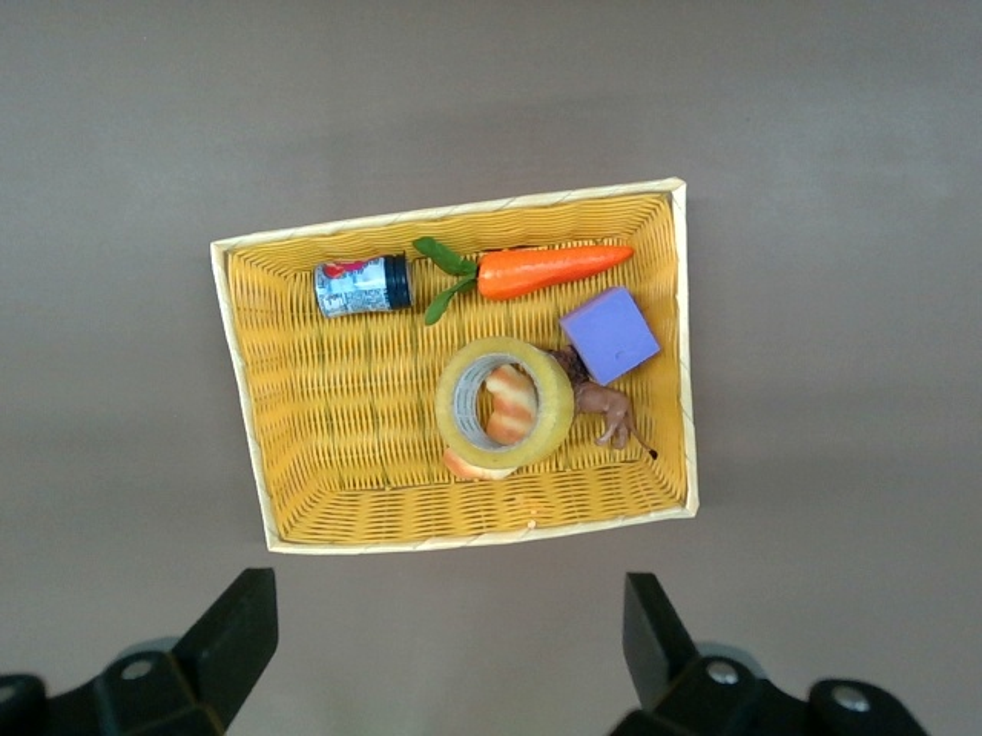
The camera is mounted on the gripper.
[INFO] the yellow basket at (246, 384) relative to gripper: 20.0 centimetres left, then 0.8 centimetres up, then 35.0 centimetres forward
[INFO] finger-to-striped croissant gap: 37.3 centimetres
